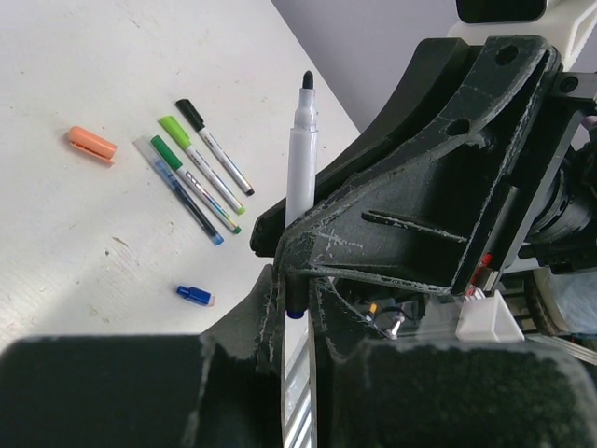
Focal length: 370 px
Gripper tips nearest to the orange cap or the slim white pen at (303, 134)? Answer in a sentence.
That would be the slim white pen.

